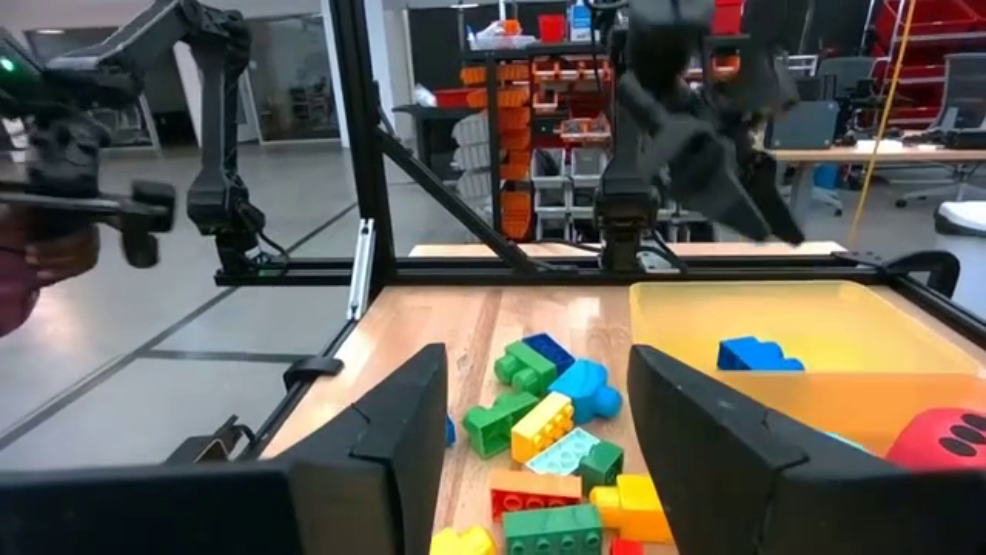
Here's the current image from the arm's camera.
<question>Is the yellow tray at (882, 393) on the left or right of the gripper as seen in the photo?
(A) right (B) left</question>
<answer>A</answer>
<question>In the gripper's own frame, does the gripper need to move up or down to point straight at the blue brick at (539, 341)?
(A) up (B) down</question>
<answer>B</answer>
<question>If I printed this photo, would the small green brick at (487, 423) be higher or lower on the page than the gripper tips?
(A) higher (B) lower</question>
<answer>B</answer>
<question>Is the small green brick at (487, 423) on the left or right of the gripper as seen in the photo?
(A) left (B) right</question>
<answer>A</answer>
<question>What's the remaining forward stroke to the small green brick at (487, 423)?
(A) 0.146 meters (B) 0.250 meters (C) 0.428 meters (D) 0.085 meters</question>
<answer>B</answer>
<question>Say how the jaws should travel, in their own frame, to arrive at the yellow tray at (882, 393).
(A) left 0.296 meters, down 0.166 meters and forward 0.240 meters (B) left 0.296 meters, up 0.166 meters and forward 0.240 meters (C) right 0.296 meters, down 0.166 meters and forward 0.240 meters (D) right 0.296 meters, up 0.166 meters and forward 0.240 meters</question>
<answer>C</answer>
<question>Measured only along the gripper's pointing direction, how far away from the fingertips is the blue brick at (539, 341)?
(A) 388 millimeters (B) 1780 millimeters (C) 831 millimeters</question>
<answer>A</answer>
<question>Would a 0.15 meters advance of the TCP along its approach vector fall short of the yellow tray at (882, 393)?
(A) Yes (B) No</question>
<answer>A</answer>
